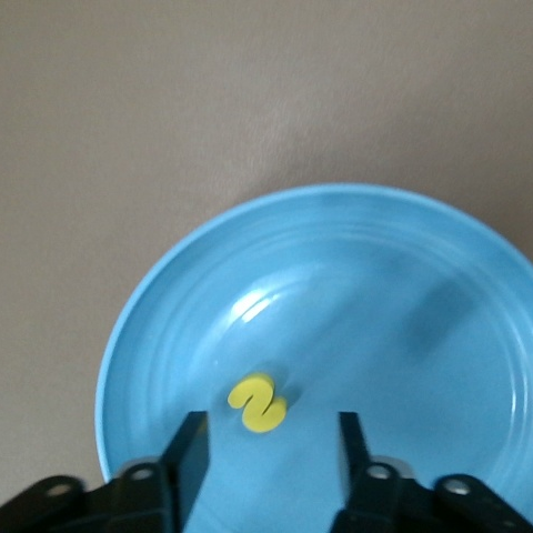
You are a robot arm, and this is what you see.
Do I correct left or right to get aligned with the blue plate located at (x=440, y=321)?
Right

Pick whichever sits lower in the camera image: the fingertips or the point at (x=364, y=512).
The point at (x=364, y=512)

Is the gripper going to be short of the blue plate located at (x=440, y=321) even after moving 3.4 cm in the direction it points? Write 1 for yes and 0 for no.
0

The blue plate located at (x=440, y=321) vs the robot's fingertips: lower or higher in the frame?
Higher

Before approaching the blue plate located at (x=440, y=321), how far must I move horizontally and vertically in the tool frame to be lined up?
Right: 7.0 cm, up: 4.0 cm

